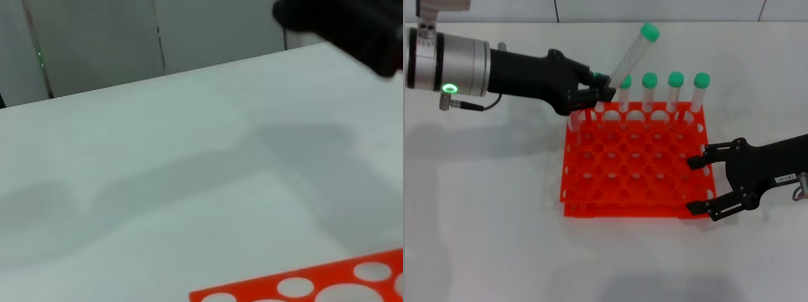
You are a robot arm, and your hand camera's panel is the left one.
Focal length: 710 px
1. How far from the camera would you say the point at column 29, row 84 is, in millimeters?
1942 mm.
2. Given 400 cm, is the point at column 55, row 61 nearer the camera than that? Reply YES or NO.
YES.
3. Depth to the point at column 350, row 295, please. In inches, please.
12.2 in.
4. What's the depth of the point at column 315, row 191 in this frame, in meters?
0.519 m.
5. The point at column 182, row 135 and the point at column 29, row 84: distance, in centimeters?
140.2 cm.
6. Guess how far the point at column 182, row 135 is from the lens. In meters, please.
0.626 m.
